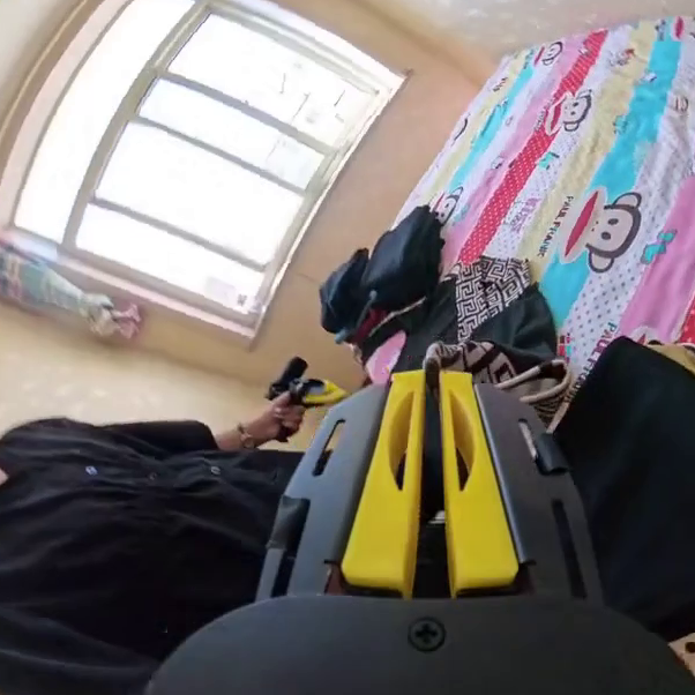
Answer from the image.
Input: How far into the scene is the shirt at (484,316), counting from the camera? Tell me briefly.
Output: The camera is 0.763 meters from the shirt at (484,316).
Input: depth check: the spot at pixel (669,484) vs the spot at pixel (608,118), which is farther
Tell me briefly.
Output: Farther: the spot at pixel (608,118)
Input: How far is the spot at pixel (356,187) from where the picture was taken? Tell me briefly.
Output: Its depth is about 1.861 meters.
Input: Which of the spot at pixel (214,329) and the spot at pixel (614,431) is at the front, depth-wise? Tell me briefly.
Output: Looks like the spot at pixel (614,431).
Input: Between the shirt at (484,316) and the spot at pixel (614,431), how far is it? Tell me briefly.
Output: Around 0.535 meters, point to point.
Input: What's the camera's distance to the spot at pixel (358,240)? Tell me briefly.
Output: Somewhere near 1.993 meters.
